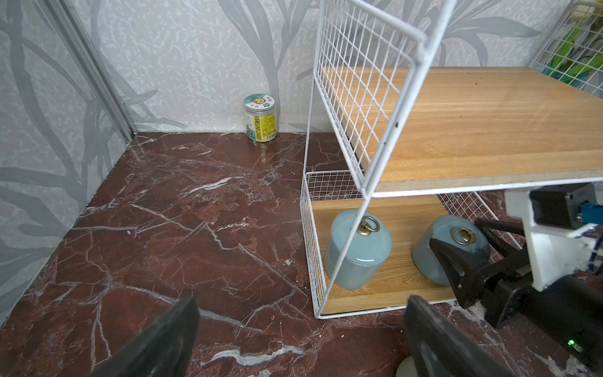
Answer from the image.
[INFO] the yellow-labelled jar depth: 0.514 m
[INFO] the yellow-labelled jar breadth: 0.077 m
